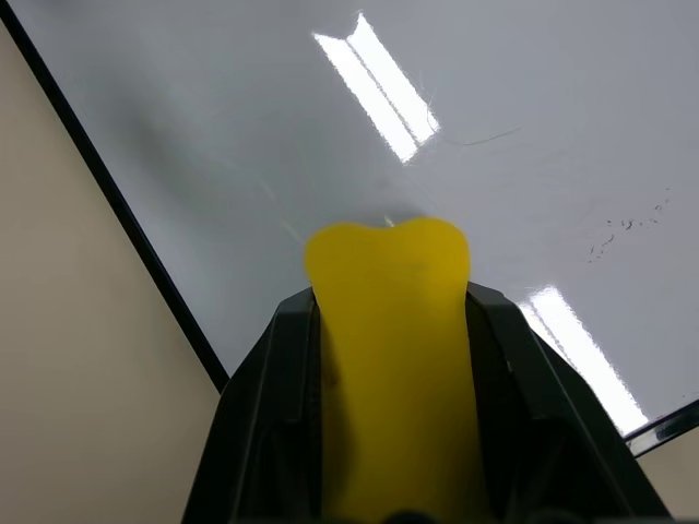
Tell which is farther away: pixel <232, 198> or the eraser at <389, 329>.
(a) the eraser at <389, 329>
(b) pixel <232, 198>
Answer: (b) pixel <232, 198>
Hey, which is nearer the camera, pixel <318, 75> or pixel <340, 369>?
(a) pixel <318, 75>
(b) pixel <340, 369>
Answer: (b) pixel <340, 369>
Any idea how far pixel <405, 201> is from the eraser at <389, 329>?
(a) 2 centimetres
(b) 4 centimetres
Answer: (b) 4 centimetres
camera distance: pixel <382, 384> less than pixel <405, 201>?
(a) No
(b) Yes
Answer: (b) Yes
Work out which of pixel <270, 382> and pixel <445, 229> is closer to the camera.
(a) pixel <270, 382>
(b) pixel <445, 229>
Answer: (a) pixel <270, 382>
